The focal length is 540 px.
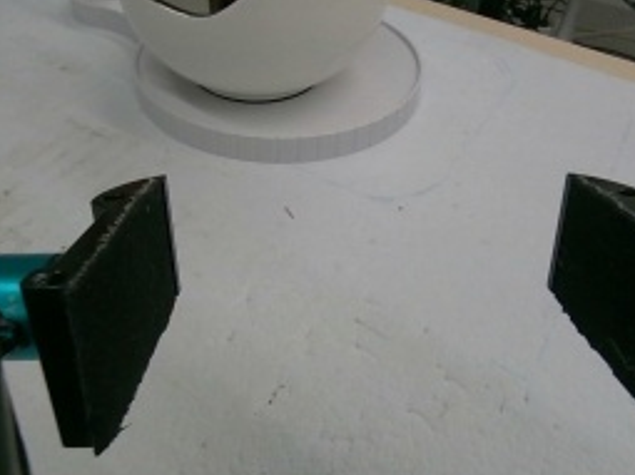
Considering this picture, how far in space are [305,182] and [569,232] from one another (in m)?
0.17

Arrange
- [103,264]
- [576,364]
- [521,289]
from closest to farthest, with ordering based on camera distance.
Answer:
[103,264] < [576,364] < [521,289]

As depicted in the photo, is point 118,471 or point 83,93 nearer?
point 118,471

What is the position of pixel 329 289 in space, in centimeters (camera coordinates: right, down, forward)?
(0.5, 2.1, 21.5)

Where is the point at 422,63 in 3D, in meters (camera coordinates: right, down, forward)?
(0.062, -0.104, 0.321)

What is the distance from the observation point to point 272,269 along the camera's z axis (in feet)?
0.72

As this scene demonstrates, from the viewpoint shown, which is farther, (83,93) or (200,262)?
(83,93)

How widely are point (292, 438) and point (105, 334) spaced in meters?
0.11

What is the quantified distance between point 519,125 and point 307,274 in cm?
16.5

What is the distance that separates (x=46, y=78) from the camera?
1.033ft

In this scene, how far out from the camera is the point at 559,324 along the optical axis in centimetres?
20.8

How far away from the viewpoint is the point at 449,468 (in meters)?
0.17

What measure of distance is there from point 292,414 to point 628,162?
0.23m

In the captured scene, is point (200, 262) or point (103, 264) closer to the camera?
point (103, 264)

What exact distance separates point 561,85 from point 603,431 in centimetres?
23.4

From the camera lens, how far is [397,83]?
306 mm

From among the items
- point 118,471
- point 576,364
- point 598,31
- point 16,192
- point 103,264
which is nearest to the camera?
point 103,264

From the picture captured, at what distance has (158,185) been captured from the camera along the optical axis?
0.10 metres

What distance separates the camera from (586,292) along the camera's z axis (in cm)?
9.9

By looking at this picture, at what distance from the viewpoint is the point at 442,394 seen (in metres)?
0.18

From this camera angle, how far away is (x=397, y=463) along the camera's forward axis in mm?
168

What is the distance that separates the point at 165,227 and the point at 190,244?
122 millimetres

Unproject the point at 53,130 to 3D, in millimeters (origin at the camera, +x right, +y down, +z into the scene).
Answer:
(-137, -56, 281)
